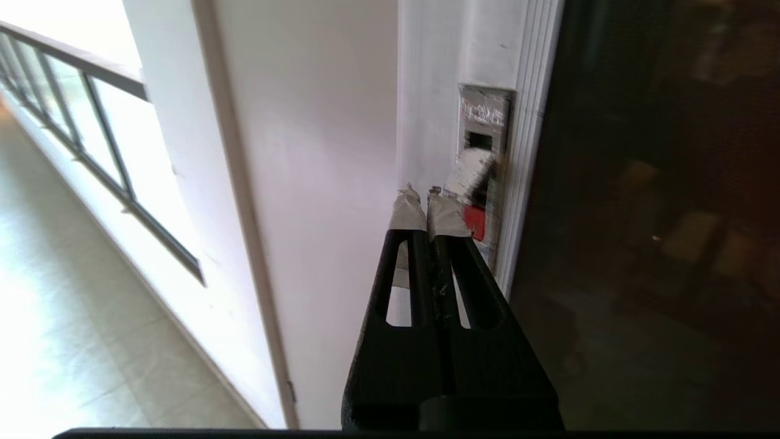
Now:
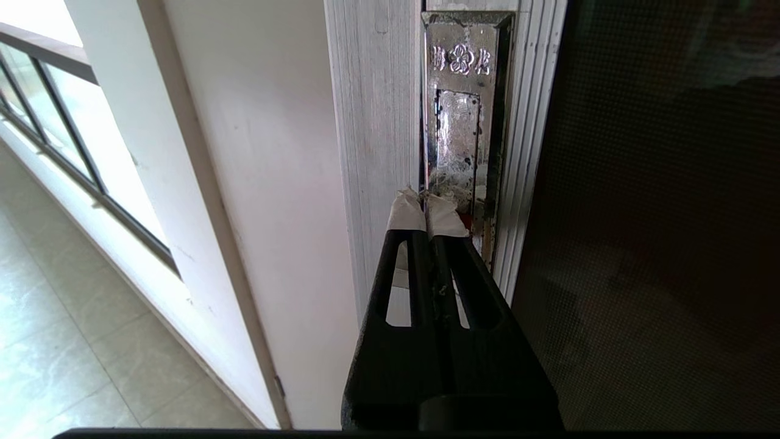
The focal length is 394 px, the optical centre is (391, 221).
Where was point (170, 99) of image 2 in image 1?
[217, 117]
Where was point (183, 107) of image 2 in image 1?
[227, 125]
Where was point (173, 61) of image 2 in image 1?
[223, 84]
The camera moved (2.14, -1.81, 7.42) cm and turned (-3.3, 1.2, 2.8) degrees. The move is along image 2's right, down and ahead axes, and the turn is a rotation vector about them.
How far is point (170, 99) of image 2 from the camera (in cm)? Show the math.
In image 1: (217, 117)
Lens distortion: small
With the camera's turn undone = (217, 117) rotated by (3.3, -1.2, -2.8) degrees = (198, 100)
Shift in x = 198 − 170 = 28 px
Pixels from centre = 198 − 391 = -193 px
Depth = (focal length × move right − pixels from centre × move ahead) / shift = (394 × 2.14 − (-193) × 7.42) / 28 = (843.16 − (-1432.06)) / 28 = 2275.22 / 28 = 81.3 cm
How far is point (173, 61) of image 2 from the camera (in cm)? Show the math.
In image 1: (223, 84)
Lens distortion: small
With the camera's turn undone = (223, 84) rotated by (3.3, -1.2, -2.8) degrees = (202, 66)
Shift in x = 202 − 173 = 29 px
Pixels from centre = 202 − 391 = -189 px
Depth = (focal length × move right − pixels from centre × move ahead) / shift = (394 × 2.14 − (-189) × 7.42) / 29 = (843.16 − (-1402.38)) / 29 = 2245.54 / 29 = 77.4 cm
